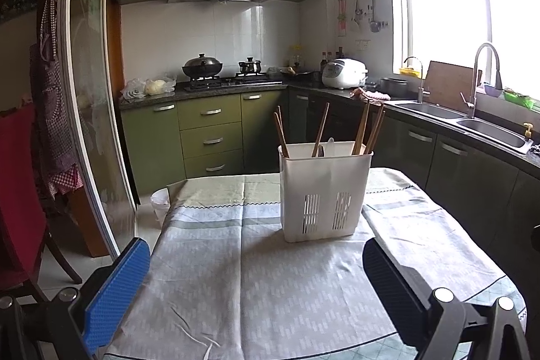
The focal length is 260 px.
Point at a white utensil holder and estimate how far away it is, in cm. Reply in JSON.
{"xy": [323, 192], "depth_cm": 39.1}
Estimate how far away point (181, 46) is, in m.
2.047
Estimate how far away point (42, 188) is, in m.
1.037
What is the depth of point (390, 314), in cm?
7.7
